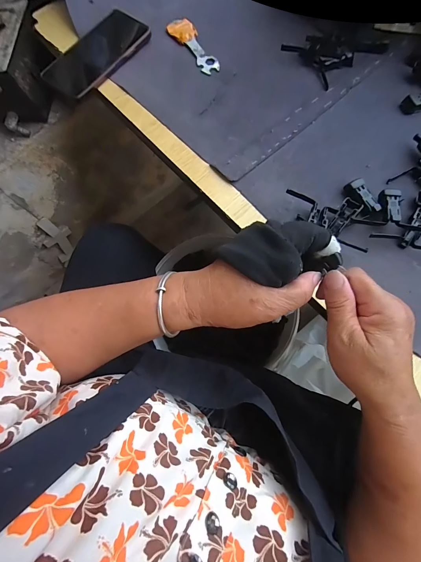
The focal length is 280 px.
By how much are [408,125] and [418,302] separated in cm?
23.6

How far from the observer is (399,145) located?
0.356 metres

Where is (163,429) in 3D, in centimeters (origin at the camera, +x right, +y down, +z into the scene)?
(-3.8, 11.8, 22.4)

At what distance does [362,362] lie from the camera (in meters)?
0.210

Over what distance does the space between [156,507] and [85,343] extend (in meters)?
0.131

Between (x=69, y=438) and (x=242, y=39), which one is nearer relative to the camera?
(x=69, y=438)

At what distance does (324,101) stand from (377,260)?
0.235 meters

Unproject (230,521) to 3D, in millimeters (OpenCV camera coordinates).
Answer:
(15, 177, 207)

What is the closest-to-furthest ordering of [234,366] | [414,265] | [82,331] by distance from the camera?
[82,331]
[414,265]
[234,366]

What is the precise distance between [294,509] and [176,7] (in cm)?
68.3

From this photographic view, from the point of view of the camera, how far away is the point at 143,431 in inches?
8.46

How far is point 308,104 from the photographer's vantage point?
1.263 ft

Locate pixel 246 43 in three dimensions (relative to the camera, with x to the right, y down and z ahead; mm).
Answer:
(54, -356, 424)

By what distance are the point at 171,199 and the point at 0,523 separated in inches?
33.74

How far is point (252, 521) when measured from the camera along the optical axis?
0.702 ft

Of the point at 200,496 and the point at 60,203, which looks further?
the point at 60,203

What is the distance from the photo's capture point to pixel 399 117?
0.372 m

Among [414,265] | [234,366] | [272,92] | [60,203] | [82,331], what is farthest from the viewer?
[60,203]

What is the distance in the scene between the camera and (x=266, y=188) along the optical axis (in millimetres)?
349

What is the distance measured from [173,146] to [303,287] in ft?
0.878

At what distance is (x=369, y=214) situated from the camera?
0.325 metres

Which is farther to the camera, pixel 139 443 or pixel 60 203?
pixel 60 203

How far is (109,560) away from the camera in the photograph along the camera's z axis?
141 mm
